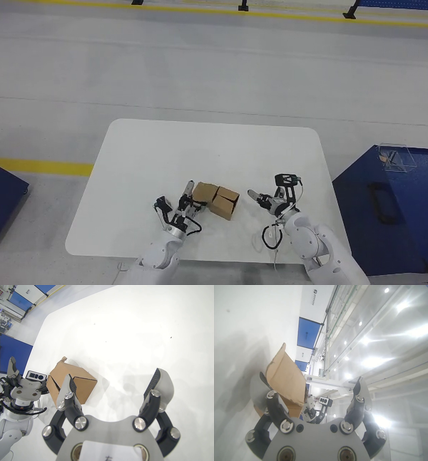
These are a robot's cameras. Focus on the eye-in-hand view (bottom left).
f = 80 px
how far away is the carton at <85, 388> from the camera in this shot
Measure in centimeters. 21 centimeters
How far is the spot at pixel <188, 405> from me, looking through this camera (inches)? 5 inches
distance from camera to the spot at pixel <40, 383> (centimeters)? 24 centimeters
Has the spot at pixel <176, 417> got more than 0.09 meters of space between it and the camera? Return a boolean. True
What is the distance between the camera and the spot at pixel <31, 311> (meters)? 3.40 meters
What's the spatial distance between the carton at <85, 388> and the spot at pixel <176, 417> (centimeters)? 20 centimeters
